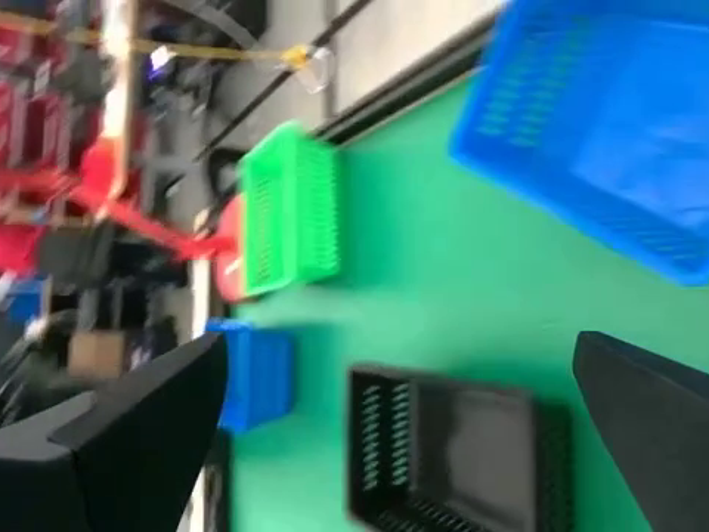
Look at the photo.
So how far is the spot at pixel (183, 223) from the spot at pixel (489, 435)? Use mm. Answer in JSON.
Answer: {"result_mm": 3859}
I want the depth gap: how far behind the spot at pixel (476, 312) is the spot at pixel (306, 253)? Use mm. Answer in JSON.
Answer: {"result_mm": 106}
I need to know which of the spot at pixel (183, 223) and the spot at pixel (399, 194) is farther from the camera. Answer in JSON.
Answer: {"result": "spot at pixel (183, 223)"}
